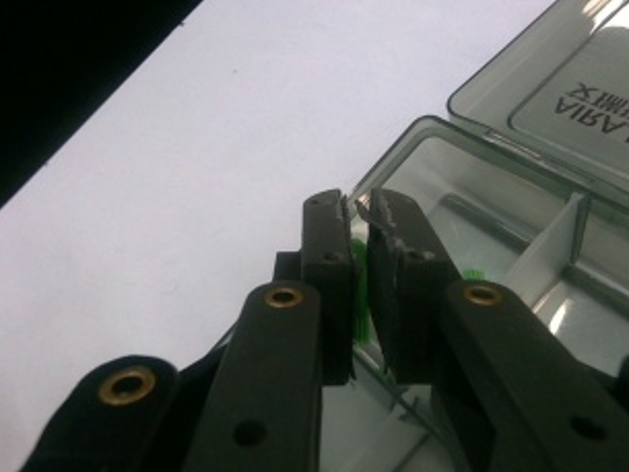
Which of these is closer to the viewer: the spot at pixel (372, 365) or the spot at pixel (126, 207)?
A) the spot at pixel (126, 207)
B) the spot at pixel (372, 365)
Answer:
B) the spot at pixel (372, 365)
What depth would a depth sensor at the camera report for the spot at pixel (79, 415)?
A) 5.3 cm
B) 2.9 cm
C) 1.6 cm
D) 9.6 cm
Answer:
A) 5.3 cm
What's the distance from my viewpoint to the spot at pixel (184, 351)?
A) 18.3 cm
B) 11.0 cm
Answer:
A) 18.3 cm
Farther one, the spot at pixel (399, 421) or the spot at pixel (448, 97)?
A) the spot at pixel (448, 97)
B) the spot at pixel (399, 421)
Answer:
A) the spot at pixel (448, 97)
